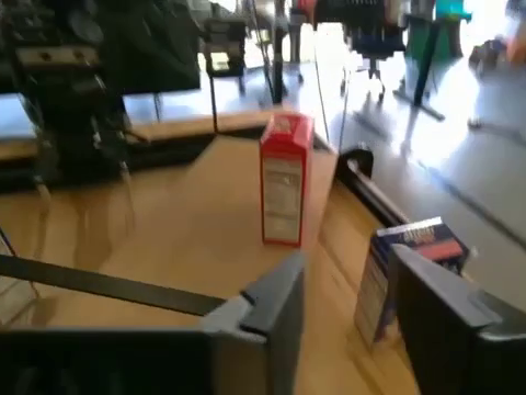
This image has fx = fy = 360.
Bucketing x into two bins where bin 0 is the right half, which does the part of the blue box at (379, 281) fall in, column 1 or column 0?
Column 0.
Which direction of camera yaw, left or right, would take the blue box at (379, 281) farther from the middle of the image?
Left.
